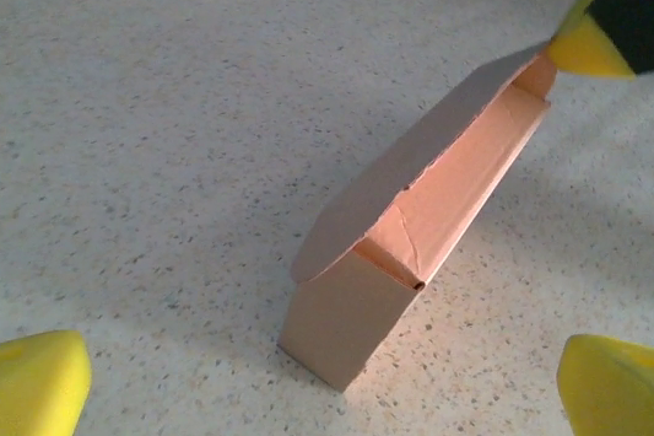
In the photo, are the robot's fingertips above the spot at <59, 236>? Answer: No.
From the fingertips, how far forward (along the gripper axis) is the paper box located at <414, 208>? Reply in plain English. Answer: Only counting the approach direction, the paper box located at <414, 208> is forward of the fingertip plane by 8.1cm.
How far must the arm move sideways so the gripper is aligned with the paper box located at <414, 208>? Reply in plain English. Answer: In the left-right direction, the paper box located at <414, 208> is displaced from the claw by 3.2cm right.
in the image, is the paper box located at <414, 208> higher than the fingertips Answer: Yes.
